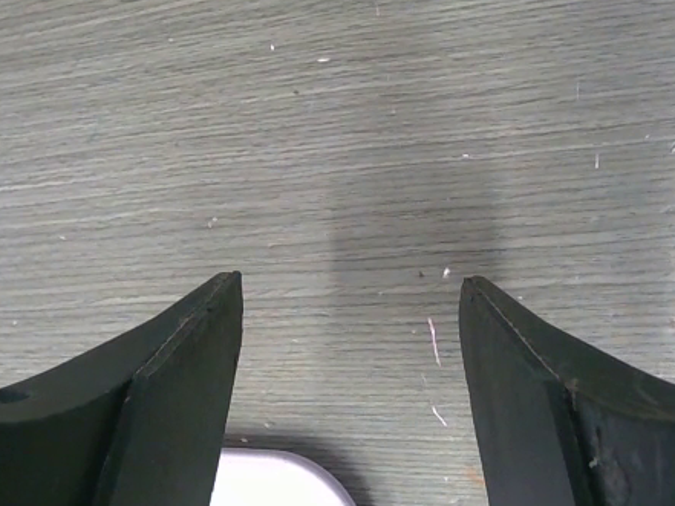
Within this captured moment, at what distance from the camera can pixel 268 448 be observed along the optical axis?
23.7 centimetres

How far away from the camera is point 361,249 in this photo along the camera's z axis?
0.726 ft

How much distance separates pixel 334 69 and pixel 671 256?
13.3cm

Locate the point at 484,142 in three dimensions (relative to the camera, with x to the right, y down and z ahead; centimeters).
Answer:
(5.1, -3.8, 20.6)

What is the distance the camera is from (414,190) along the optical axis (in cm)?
21.4

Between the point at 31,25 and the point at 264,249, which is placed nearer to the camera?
the point at 264,249

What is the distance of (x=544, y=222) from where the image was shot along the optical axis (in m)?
0.201

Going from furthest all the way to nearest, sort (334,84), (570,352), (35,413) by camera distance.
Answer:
1. (334,84)
2. (570,352)
3. (35,413)

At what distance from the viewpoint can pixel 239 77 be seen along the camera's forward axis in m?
0.233

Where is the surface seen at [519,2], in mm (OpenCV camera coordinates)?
(63, -86, 199)

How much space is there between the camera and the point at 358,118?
21.9 centimetres

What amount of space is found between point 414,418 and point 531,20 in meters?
0.145

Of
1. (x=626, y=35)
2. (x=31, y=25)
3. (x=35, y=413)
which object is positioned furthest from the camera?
(x=31, y=25)

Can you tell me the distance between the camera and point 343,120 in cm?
22.1

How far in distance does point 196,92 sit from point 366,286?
0.103 m

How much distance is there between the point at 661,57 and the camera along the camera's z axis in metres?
0.187

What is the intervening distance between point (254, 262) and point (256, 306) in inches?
0.67

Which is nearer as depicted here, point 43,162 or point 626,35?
point 626,35

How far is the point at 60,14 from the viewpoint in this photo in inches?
10.11

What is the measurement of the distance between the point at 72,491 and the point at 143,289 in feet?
0.631

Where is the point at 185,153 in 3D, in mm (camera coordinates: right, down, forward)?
(-61, -40, 241)
